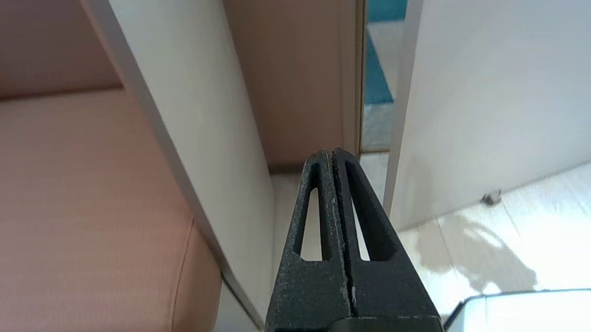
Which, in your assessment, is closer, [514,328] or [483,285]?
[514,328]

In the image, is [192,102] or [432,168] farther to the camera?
[432,168]

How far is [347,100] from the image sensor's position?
92.0 centimetres

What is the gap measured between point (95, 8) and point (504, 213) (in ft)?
3.06

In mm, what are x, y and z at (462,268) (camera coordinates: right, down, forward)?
(394, 241, 761)

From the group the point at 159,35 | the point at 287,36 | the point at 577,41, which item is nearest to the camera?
the point at 159,35

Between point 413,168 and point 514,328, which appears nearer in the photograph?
point 514,328

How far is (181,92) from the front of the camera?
45.0cm

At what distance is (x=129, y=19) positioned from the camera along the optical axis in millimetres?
347

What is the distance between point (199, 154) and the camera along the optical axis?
0.49 metres

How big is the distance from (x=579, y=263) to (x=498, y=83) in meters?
0.50

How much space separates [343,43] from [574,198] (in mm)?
720

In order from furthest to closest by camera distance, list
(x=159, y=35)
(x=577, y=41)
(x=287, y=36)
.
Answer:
(x=287, y=36)
(x=577, y=41)
(x=159, y=35)

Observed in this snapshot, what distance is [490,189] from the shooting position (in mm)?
870

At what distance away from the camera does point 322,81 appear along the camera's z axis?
0.89m

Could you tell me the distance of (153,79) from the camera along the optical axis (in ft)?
1.25

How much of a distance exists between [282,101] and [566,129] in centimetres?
70.5

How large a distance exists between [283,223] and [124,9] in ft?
2.30

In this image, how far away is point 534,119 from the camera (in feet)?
2.32

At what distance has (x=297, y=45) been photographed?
80.7cm

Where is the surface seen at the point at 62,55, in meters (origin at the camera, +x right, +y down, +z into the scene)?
(-0.540, -0.256, 0.773)

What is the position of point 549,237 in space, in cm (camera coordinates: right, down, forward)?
(61.8, 17.4, 78.0)

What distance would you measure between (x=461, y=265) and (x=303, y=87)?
596 millimetres
